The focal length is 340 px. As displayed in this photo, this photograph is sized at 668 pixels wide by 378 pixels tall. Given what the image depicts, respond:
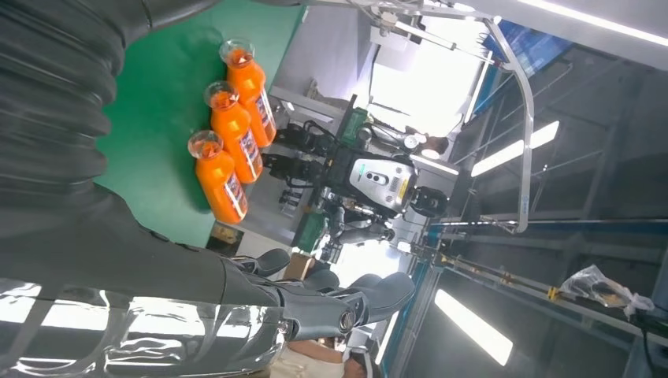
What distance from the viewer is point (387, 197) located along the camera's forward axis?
5.666 feet

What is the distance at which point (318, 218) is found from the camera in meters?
2.06

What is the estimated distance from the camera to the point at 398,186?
1722 millimetres

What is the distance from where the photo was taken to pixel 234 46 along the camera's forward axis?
1.793 feet

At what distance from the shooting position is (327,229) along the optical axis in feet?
6.85

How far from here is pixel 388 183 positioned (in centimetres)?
172.0
